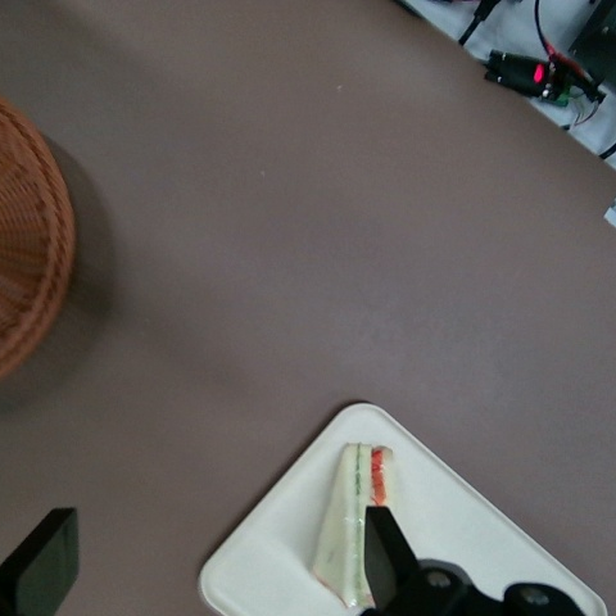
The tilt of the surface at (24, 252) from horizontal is 4°.
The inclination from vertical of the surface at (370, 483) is 79°.
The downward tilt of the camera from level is 84°.
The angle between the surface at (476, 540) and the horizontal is 1°.
